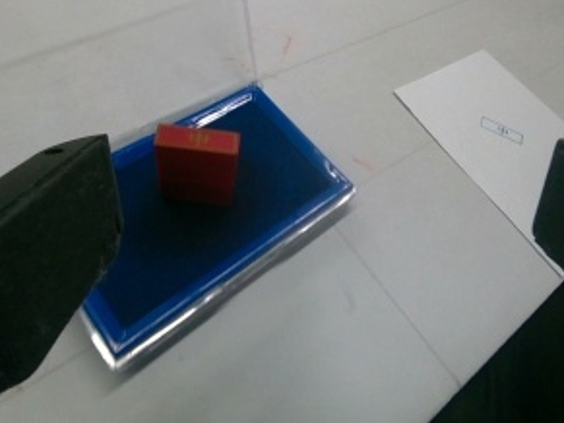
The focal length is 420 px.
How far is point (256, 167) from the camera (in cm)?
21.4
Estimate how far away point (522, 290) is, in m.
0.23
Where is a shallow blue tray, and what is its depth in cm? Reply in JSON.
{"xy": [276, 212], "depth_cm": 20.3}
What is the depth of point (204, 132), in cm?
16.6
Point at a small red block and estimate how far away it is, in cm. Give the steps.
Position in the image: (198, 162)
Edges: (158, 160), (237, 169)
Span in pixels = √((237 - 158)² + (169 - 160)²) = 80 px
Actual span ≈ 3.2 cm
Depth = focal length · actual span / span in pixels = 420 · 3.2 / 80 = 16.8 cm
